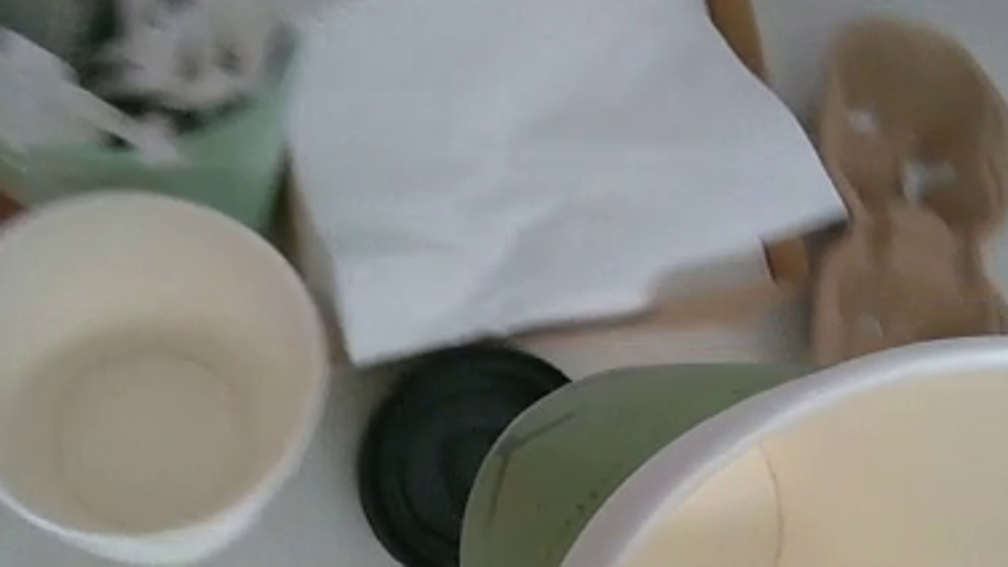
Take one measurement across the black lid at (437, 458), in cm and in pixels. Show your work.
Physical span ≈ 8.6 cm
Edges: (389, 548), (497, 348)
Span in the image = sqrt((497 - 389)^2 + (548 - 348)^2) = 227 px
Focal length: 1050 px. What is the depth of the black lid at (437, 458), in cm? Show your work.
Distance = focal length * physical span / span in the image = 1050 * 8.6 / 227 = 39.8 cm
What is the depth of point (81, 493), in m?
0.34
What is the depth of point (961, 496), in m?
0.14
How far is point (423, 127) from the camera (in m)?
0.41
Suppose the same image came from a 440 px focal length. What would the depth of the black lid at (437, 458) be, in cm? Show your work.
Distance = focal length * physical span / span in the image = 440 * 8.6 / 227 = 16.7 cm
